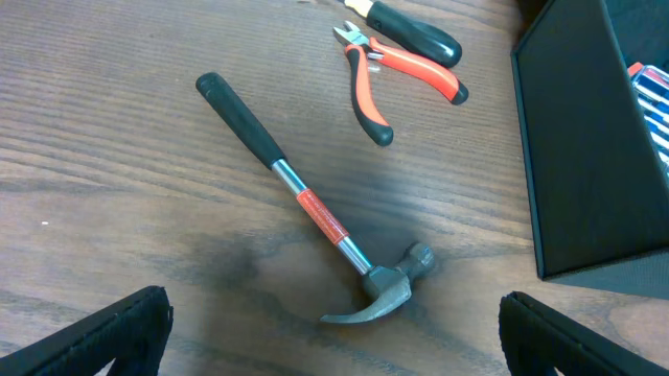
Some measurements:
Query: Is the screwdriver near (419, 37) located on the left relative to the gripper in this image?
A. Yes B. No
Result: B
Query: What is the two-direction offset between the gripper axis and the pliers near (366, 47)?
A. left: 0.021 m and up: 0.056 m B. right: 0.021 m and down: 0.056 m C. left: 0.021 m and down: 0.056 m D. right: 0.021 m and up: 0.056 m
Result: D
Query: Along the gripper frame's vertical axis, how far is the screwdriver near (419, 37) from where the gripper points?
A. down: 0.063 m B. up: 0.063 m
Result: B
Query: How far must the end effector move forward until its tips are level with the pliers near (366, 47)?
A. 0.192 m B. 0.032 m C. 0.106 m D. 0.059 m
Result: A
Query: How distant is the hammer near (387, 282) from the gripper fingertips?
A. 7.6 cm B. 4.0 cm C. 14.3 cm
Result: A
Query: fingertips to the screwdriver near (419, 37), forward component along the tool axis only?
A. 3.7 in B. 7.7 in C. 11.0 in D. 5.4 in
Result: B
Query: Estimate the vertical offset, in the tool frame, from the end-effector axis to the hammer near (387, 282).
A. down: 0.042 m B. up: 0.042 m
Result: A
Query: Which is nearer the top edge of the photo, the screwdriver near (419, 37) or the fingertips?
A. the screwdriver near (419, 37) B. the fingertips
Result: A
